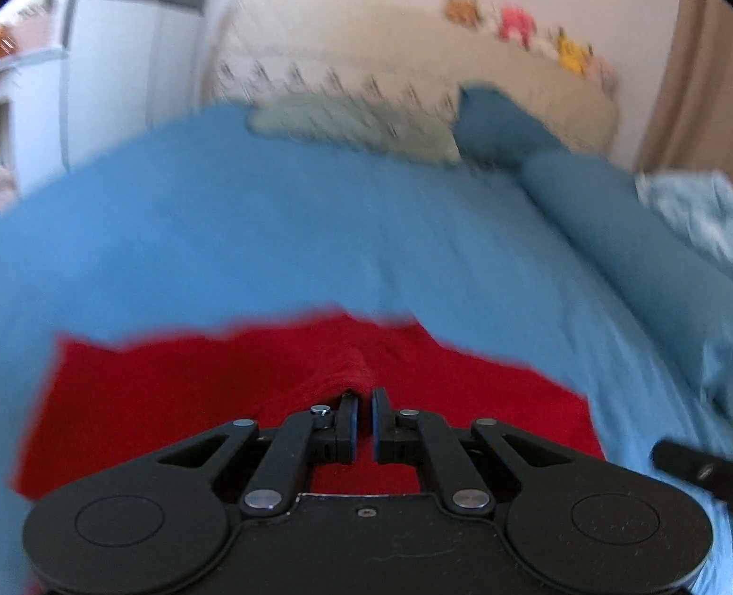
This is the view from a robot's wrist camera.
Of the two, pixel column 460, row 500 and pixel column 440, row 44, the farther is pixel column 440, row 44.
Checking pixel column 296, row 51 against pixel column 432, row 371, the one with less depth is pixel column 432, row 371.
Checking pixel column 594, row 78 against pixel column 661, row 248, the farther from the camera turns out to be pixel column 594, row 78.
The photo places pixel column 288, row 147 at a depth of 864 mm.
